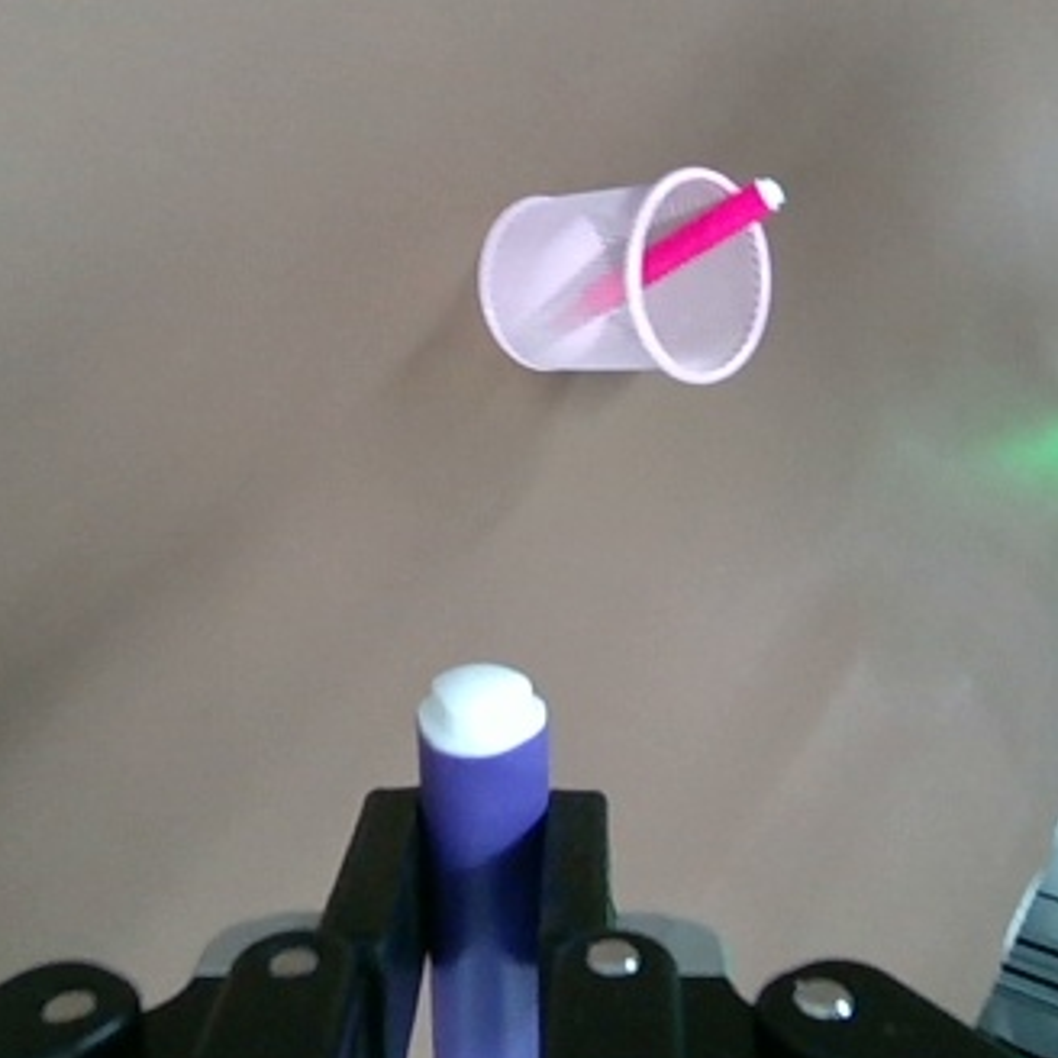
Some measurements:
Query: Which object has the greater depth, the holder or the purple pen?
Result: My answer is the holder.
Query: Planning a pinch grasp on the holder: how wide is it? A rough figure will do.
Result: About 0.08 m.
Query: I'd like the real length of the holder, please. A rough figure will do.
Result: 0.13 m.
